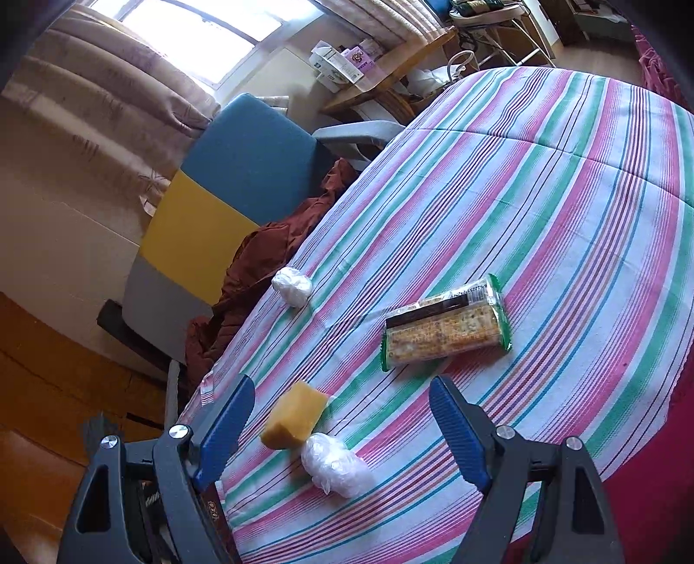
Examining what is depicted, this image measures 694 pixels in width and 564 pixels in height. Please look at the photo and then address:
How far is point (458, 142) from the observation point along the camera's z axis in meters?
0.285

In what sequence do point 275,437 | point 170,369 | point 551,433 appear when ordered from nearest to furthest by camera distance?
point 551,433
point 275,437
point 170,369

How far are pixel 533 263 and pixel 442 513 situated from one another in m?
0.198

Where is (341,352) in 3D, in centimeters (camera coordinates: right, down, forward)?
(0.1, 5.3, 28.4)

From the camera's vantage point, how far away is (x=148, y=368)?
1352mm

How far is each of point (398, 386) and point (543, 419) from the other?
123 millimetres

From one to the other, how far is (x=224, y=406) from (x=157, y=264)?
1.081 m

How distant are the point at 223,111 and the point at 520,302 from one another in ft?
3.504

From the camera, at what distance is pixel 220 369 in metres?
0.504

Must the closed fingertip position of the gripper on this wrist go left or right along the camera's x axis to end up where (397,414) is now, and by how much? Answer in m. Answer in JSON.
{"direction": "right", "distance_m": 0.045}

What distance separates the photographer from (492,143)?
242mm

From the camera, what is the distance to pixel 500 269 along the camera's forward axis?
18.9 centimetres

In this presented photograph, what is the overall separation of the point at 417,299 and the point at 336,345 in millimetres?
105

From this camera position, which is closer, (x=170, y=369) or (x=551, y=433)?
(x=551, y=433)

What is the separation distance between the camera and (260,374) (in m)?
0.381

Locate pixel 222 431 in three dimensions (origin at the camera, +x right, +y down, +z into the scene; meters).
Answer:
(-0.041, 0.044, 0.079)

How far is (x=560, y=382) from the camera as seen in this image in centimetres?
12.1

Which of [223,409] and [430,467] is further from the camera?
[430,467]

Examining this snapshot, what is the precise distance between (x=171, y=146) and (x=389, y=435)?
1.208 meters

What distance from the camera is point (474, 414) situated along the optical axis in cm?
7.9

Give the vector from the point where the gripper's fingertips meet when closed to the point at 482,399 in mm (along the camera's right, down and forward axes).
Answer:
(98, 30, 29)

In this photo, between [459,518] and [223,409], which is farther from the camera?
[459,518]

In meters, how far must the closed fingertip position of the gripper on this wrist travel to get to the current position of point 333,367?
0.158

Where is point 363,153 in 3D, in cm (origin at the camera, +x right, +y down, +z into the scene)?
(11.2, -73.1, 115.3)

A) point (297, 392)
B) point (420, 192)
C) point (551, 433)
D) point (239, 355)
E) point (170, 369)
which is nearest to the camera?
point (551, 433)

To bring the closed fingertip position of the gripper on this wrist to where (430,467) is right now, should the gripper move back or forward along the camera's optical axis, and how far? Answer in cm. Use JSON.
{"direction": "forward", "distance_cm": 3.0}

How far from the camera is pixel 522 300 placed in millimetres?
164
